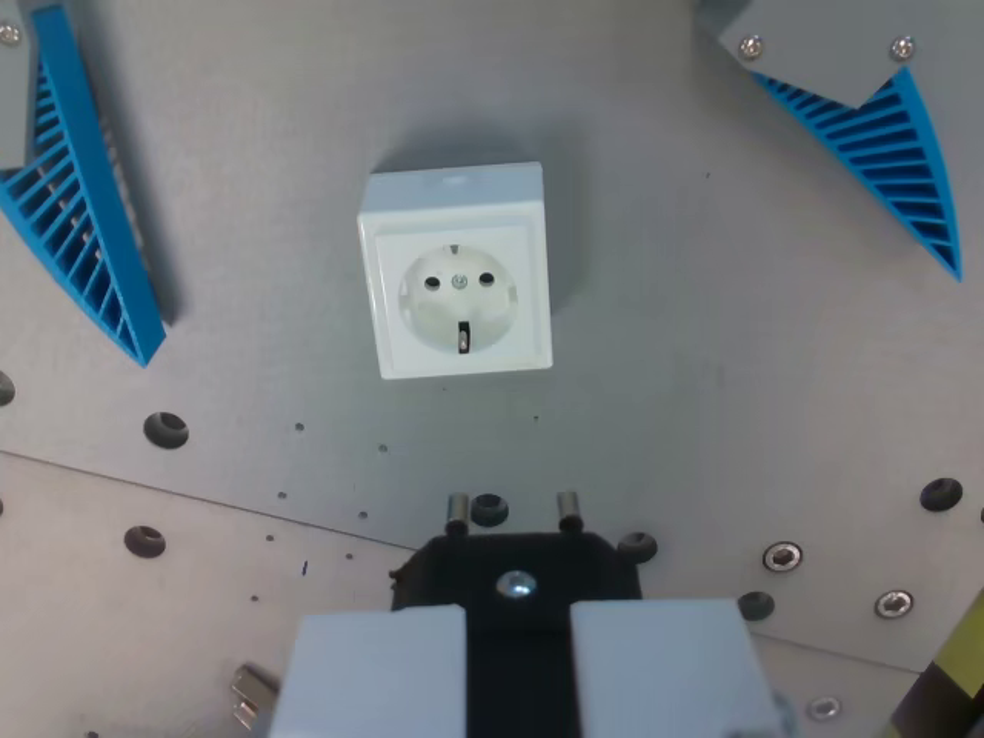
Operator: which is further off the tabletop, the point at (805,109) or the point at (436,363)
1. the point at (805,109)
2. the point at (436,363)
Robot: 2
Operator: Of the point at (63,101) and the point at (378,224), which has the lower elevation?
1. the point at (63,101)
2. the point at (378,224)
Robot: 1
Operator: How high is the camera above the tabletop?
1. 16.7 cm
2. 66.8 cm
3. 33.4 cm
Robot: 3
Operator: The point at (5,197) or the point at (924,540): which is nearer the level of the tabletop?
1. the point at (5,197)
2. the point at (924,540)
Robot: 2
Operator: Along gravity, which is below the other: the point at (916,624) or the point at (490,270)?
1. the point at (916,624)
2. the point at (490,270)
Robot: 1
